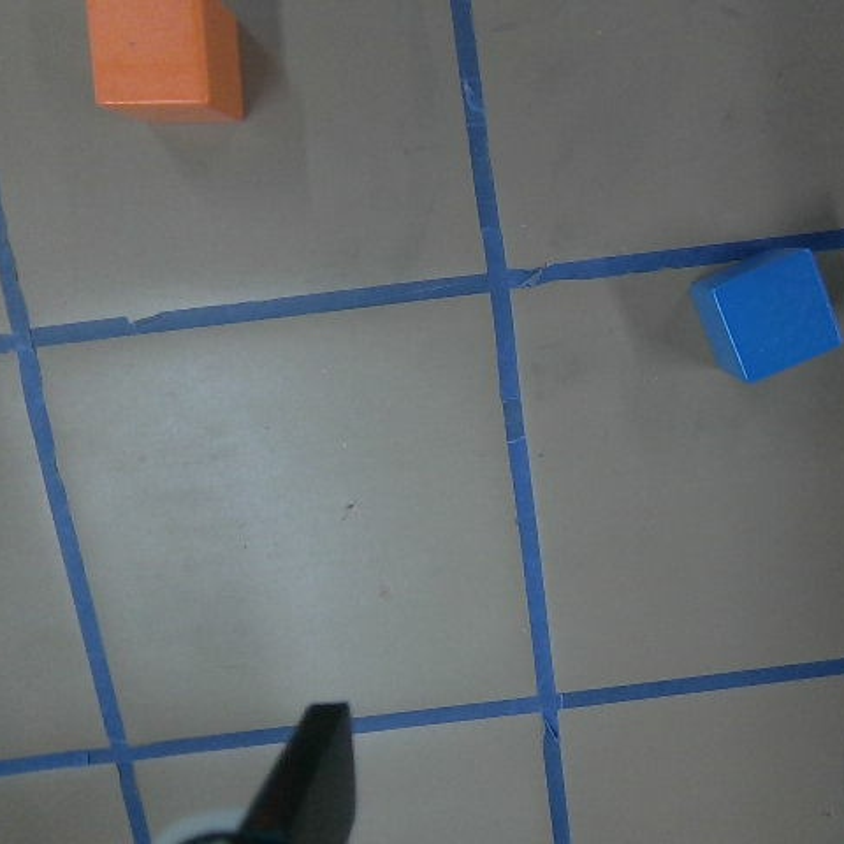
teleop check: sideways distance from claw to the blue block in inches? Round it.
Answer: The side-to-side move that centers the gripper on the blue block is 4 in to the right.
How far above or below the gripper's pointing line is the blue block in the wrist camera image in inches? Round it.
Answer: In the tool frame, the up-or-down offset from the tool line to the blue block is 3 in up.
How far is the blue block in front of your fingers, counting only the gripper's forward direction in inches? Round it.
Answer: Looking down the gripper's axis, the fingertips are behind the blue block by 9 in.
